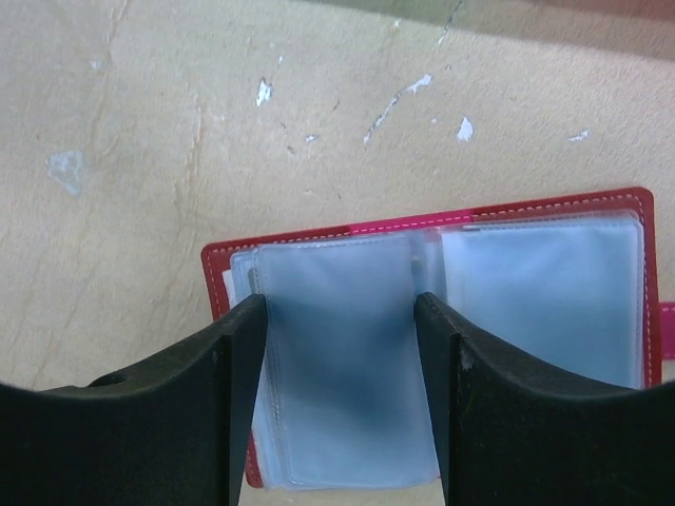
I need to know: is pixel 429,260 nearer the camera than pixel 471,388 is?
A: No
B: Yes
-> A
I need to know: is pixel 401,338 nearer the camera than pixel 225,370 is?
A: No
B: Yes
-> A
Estimate how far pixel 259,158 lies from pixel 401,338 in the physical scene.
A: 127 millimeters
B: 82 millimeters
-> B
Estimate depth: pixel 445,78.
A: 73 millimeters
B: 137 millimeters
-> B
What's the range from the camera to pixel 259,158?
A: 150 millimeters
B: 217 millimeters
-> A
distance pixel 471,388 and pixel 445,78
A: 56 millimeters
B: 101 millimeters
-> B
In this picture, how far from the camera is pixel 278,76?
A: 74 millimeters
B: 275 millimeters
C: 527 millimeters
D: 143 millimeters
-> D
